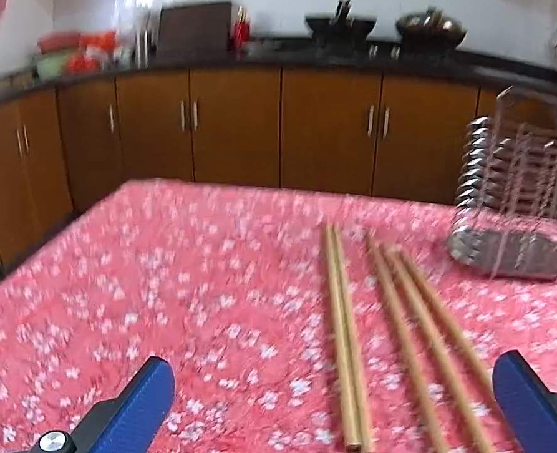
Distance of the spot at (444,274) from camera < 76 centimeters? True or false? true
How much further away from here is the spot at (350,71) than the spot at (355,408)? about 112.2 centimeters
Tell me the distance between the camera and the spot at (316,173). about 152.7 centimeters
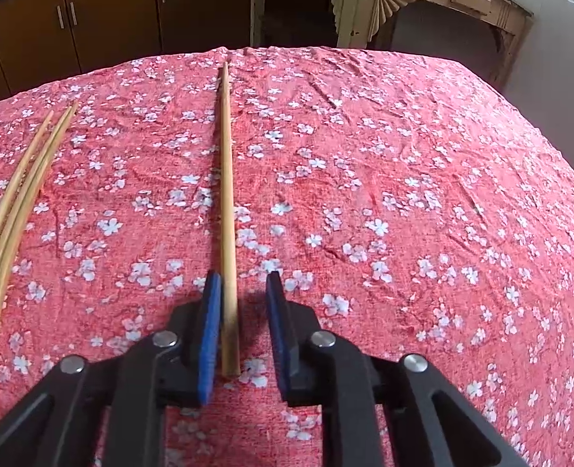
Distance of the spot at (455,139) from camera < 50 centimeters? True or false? true
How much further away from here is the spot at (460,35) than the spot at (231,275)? about 75.3 centimeters
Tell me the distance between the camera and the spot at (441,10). about 79.1 centimeters
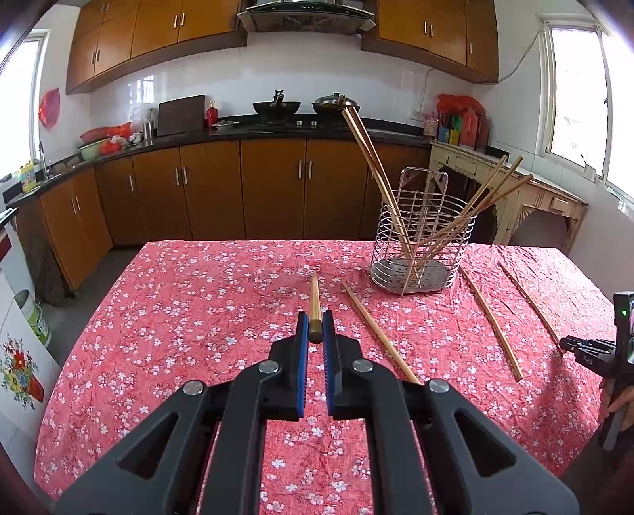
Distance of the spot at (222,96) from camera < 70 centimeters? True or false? false
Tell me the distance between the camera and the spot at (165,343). about 23.4 centimeters
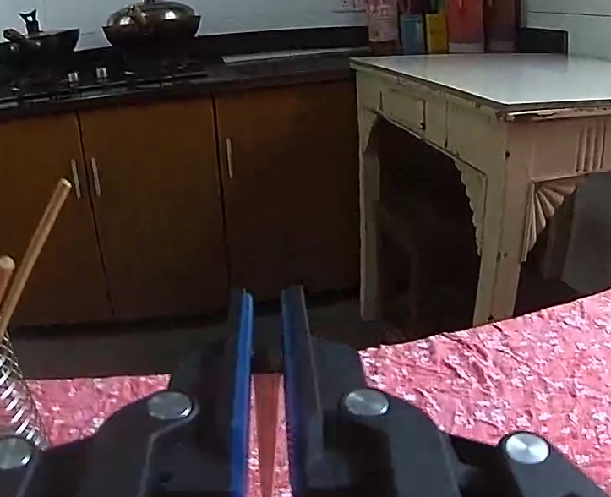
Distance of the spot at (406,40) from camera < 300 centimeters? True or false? true
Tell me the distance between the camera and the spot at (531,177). about 71.3 centimeters
